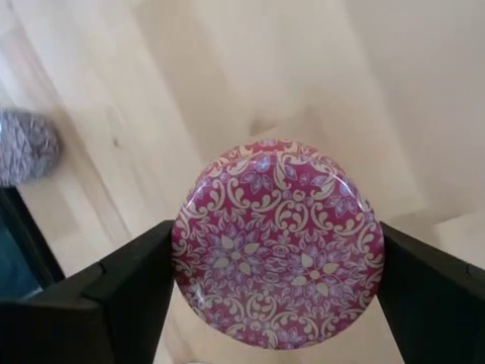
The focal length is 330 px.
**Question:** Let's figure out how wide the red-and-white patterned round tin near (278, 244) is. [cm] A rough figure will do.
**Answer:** 6 cm

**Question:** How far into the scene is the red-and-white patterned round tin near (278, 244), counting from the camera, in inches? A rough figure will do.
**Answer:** 3 in

